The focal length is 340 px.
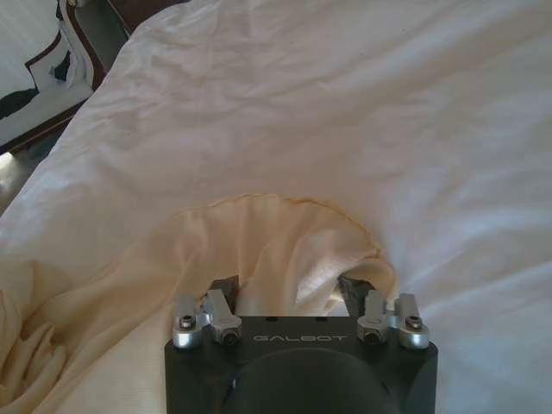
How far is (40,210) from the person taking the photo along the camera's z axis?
0.517m

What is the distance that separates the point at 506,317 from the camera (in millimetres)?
171

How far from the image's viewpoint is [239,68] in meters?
0.548

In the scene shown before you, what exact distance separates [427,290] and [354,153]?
0.142 meters

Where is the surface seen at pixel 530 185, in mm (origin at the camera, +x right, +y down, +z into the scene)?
(161, -16, 208)

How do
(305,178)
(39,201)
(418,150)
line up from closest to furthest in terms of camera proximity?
(418,150) < (305,178) < (39,201)

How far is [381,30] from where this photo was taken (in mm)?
424

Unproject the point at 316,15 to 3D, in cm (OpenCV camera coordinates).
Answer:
(7.4, -32.1, 55.1)

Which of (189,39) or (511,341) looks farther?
(189,39)

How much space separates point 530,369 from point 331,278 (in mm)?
101

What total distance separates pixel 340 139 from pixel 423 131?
0.246 ft

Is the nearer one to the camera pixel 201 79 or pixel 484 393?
pixel 484 393

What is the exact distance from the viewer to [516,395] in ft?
0.497

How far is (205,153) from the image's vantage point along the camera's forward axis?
417mm

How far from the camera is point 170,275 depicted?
28.2cm

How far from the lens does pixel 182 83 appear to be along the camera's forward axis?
622 millimetres

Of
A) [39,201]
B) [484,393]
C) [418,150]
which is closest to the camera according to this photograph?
[484,393]

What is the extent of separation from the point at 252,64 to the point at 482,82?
0.355 m

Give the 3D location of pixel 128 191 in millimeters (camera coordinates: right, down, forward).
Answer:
(-185, -25, 436)

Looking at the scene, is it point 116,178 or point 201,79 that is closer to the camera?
point 116,178

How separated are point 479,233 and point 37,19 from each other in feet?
12.797

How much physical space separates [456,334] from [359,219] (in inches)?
3.88

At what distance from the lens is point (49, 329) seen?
0.963 ft
